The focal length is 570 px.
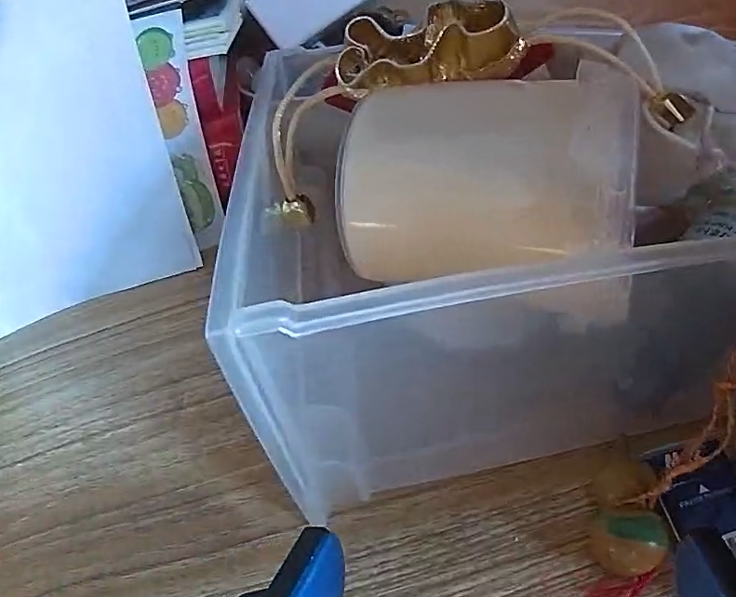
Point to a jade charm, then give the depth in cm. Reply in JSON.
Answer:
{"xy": [626, 524], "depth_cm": 12.3}

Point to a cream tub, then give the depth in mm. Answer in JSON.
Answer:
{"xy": [482, 179], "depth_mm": 116}

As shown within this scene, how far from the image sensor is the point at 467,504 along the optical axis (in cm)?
14.8

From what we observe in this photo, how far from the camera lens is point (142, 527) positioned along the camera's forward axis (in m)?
0.158

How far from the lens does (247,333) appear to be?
0.323 feet

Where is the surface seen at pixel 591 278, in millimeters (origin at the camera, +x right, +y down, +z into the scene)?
(41, -4, 101)

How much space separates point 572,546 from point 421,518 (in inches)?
1.65

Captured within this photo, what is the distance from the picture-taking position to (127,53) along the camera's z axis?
18.3cm

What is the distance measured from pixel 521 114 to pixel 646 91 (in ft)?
0.138

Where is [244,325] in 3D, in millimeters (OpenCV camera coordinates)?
(-22, 4, 98)

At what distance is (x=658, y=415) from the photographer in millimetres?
146

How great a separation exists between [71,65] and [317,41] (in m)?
0.117

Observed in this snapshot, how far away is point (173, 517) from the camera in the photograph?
0.159 metres

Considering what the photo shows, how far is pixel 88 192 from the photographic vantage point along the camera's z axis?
0.215 meters

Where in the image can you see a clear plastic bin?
(417,384)

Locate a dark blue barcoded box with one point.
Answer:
(724, 524)

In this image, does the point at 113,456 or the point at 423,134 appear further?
the point at 113,456

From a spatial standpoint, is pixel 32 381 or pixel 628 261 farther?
pixel 32 381

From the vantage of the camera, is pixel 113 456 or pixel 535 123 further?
pixel 113 456

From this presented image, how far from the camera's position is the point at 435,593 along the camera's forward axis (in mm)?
130

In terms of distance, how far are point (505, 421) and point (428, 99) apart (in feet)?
0.264

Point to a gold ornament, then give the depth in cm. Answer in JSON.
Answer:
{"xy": [435, 40], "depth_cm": 13.7}
